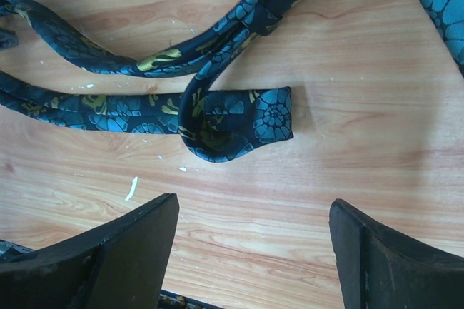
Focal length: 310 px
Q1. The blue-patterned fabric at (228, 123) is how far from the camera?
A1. 0.232 m.

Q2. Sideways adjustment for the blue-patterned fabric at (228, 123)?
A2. Left by 0.021 m.

